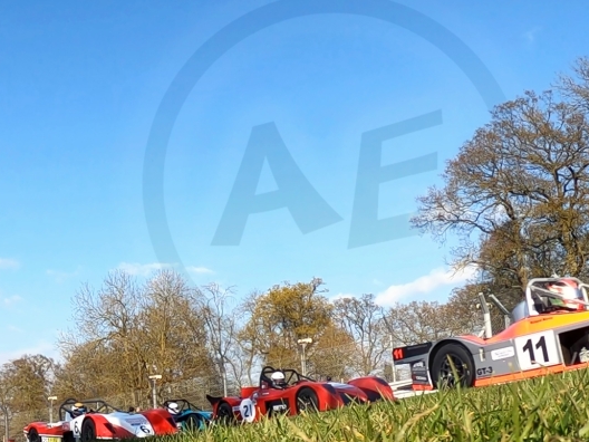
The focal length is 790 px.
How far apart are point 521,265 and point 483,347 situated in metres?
17.2

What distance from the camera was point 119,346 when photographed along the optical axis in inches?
1371

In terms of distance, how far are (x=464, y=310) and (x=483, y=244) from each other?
8.70ft

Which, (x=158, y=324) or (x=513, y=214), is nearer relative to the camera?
(x=513, y=214)

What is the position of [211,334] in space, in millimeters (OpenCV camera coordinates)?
(-3437, 4701, 33551)

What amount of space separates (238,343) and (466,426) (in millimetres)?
33817

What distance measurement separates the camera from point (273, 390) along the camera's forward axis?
13.0 m

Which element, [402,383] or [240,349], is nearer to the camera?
[402,383]

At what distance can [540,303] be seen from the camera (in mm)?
10264

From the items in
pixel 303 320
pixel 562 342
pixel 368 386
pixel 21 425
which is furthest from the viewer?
pixel 303 320

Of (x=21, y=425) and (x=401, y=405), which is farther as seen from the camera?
(x=21, y=425)

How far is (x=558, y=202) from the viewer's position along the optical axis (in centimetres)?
2633

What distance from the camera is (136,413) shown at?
15.8 m

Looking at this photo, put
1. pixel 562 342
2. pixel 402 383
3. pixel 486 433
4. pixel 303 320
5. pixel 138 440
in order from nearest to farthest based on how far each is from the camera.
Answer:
pixel 486 433 → pixel 138 440 → pixel 562 342 → pixel 402 383 → pixel 303 320

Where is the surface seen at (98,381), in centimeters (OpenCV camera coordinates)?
(-841, 688, 3505)

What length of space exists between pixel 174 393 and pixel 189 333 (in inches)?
191

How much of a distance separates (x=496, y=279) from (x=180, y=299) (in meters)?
14.0

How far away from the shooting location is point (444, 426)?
2653mm

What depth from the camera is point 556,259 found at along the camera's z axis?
26.6 metres

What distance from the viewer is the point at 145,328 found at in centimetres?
3466

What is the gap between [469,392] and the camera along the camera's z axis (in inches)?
162

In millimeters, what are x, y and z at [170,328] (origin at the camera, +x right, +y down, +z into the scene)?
(-5291, 4585, 34515)

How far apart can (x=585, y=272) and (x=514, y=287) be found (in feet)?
7.59
